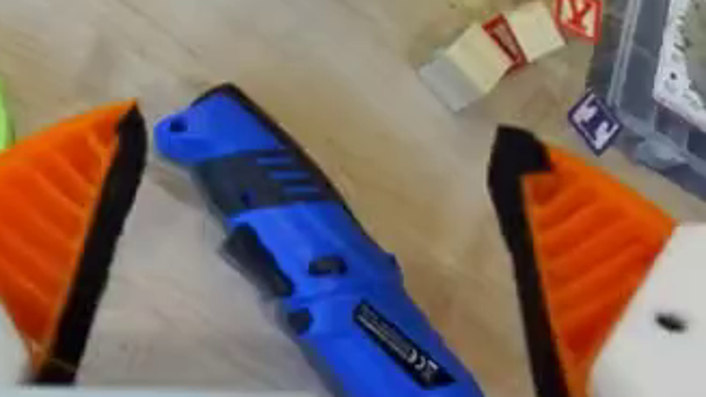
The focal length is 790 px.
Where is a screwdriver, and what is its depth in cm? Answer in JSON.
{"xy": [324, 283], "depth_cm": 31.5}
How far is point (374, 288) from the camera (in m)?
0.320
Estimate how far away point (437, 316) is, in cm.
37.7
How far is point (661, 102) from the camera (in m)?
0.431
